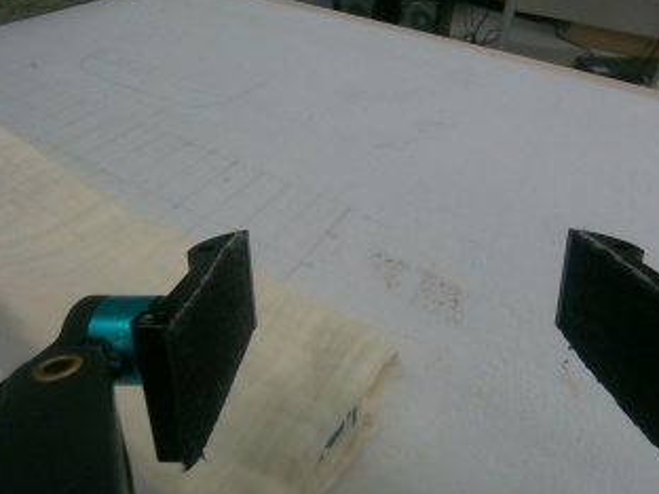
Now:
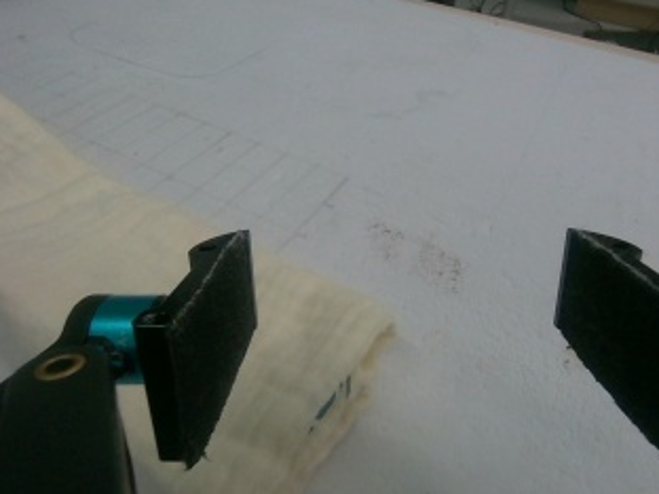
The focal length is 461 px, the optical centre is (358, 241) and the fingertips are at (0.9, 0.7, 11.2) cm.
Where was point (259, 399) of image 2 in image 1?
[270, 427]
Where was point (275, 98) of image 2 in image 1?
[280, 128]
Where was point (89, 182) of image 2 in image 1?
[102, 210]
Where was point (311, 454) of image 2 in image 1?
[320, 482]
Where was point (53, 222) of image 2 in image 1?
[70, 250]
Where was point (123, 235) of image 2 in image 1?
[136, 264]
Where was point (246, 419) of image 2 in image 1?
[257, 446]
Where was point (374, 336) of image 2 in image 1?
[380, 366]
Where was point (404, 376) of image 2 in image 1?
[407, 405]
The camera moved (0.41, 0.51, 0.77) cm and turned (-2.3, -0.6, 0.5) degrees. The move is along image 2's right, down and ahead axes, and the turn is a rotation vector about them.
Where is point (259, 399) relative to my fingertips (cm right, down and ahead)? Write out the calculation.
In image 1: (270, 427)
Lens distortion: small
Without the rotation = (270, 427) rotated by (2.3, 0.6, -0.5) degrees = (278, 406)
Shift in x = 278 - 259 = 19 px
Pixels from centre = 278 - 358 = -80 px
Depth = (focal length * move right - pixels from centre * move ahead) / shift = (461 * 0.41 - (-80) * 0.77) / 19 = (189.01 - (-61.6)) / 19 = 250.61 / 19 = 13.2 cm
Right of the camera = (x - centre x) * depth / focal length = (259 - 358) * 13.2 / 461 = -2.8 cm
Down from the camera = (y - centre y) * depth / focal length = (399 - 241) * 13.2 / 461 = 4.5 cm
From the fingertips = (right, down, depth) - fingertips = (-2.8, 4.5, 13.2) - (0.9, 0.7, 11.2) = (-3.7, 3.8, 2.0) cm
Would closing now pinch that exact spot? no
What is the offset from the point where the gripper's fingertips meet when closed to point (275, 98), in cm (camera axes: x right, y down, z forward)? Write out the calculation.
In image 1: (280, 128)
Lens distortion: small, but there's too little parallax to triangulate reliably
Estimated depth ≈ 29.5 cm
Right of the camera = (x - centre x) * depth / focal length = (275 - 358) * 29.5 / 461 = -5.3 cm
Down from the camera = (y - centre y) * depth / focal length = (98 - 241) * 29.5 / 461 = -9.2 cm
From the fingertips = (right, down, depth) - fingertips = (-5.3, -9.2, 29.5) - (0.9, 0.7, 11.2) = (-6.2, -9.9, 18.3) cm
Would closing now pinch that exact spot? no
